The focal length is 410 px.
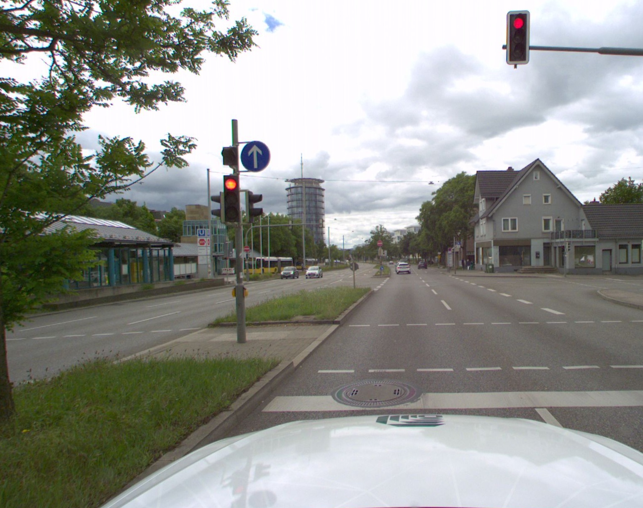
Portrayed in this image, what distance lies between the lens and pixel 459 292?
740 inches

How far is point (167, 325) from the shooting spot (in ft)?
39.3

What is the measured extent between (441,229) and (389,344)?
2120 inches

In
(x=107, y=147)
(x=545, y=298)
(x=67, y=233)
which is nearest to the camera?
(x=67, y=233)

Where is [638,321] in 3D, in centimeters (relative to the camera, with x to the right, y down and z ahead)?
(767, 163, 850)

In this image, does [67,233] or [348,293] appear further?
[348,293]

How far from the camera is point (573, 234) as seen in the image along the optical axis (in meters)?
35.1

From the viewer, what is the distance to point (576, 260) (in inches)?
1402

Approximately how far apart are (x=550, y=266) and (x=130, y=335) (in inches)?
1592

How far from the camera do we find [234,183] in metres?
8.15

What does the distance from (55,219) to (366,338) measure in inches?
218

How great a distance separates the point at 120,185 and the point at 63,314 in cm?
1685

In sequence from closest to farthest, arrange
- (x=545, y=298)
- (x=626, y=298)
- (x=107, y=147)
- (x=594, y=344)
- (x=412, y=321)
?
1. (x=107, y=147)
2. (x=594, y=344)
3. (x=412, y=321)
4. (x=626, y=298)
5. (x=545, y=298)

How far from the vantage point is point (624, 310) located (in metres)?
10.6

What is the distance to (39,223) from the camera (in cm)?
418

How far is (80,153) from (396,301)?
12.0 metres

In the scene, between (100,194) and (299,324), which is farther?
(299,324)

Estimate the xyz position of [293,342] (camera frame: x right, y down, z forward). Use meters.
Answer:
(-0.45, 1.67, 8.00)

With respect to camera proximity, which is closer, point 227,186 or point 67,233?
point 67,233

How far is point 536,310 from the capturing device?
11.2 metres

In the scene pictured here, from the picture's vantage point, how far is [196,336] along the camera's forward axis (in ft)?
30.5

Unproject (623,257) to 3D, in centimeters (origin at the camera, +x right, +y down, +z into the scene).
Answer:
(2930, 37, 3447)

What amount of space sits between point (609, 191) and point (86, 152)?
188 feet
